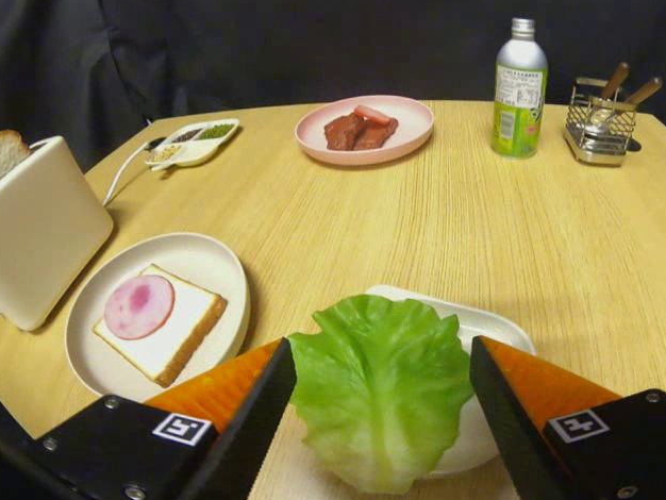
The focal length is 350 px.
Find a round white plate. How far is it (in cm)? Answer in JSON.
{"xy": [188, 255], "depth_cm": 30.2}
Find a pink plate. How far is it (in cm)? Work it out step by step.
Location: (397, 106)
Edges: (296, 137), (432, 123)
Size in the image = √((432 − 296)² + (137 − 123)²) = 137 px
True size ≈ 20.0 cm
Depth = focal length × true size ÷ size in the image = 350 × 20.0 ÷ 137 = 51.1 cm
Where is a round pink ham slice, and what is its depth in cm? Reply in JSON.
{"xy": [142, 298], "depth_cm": 23.1}
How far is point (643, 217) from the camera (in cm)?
30.0
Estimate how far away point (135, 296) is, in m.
0.23
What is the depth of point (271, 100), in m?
0.79
